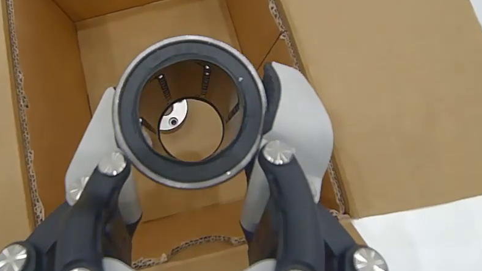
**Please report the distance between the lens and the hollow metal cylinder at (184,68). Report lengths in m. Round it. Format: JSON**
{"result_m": 0.11}

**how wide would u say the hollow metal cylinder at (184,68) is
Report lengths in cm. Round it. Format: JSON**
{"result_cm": 5}

